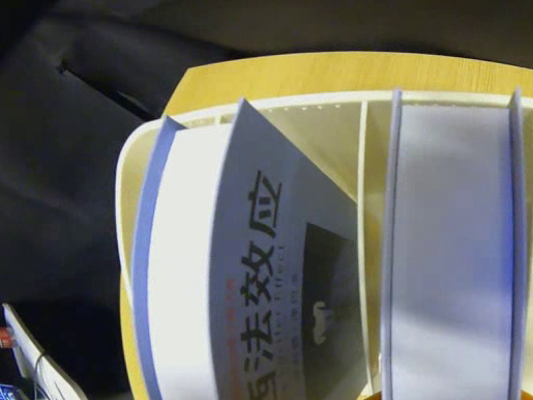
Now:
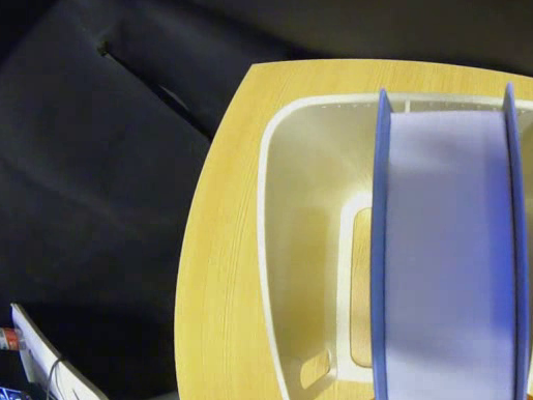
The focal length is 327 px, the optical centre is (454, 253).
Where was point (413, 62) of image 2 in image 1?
[338, 52]
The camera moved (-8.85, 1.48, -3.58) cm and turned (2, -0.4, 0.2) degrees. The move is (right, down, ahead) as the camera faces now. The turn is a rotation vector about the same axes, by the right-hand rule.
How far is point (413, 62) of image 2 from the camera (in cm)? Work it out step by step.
Same point in image 1: (338, 52)
Lens distortion: too large to triangulate
Depth by eye ~ 36.2 cm
